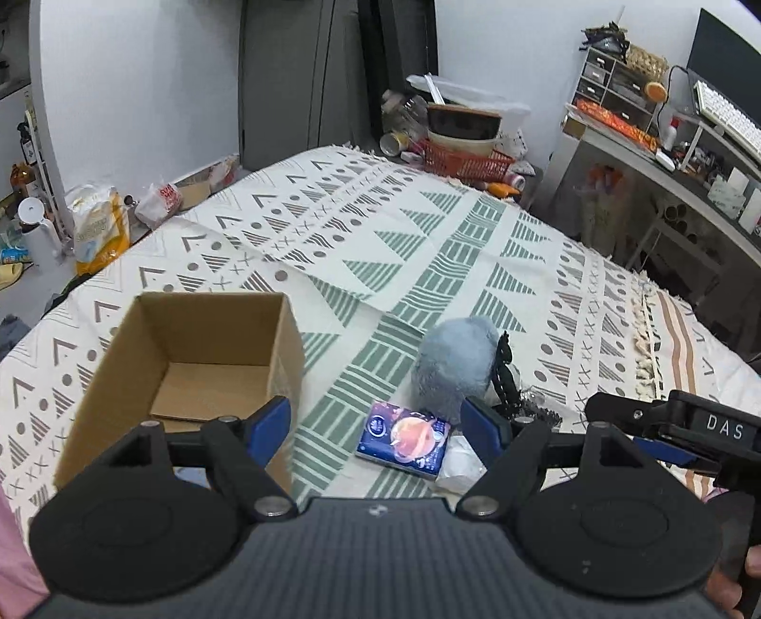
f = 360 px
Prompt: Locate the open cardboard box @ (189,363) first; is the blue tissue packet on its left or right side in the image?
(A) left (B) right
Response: B

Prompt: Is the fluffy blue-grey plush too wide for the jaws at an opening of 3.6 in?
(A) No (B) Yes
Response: A

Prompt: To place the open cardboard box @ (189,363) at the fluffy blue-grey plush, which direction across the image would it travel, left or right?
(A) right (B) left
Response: A

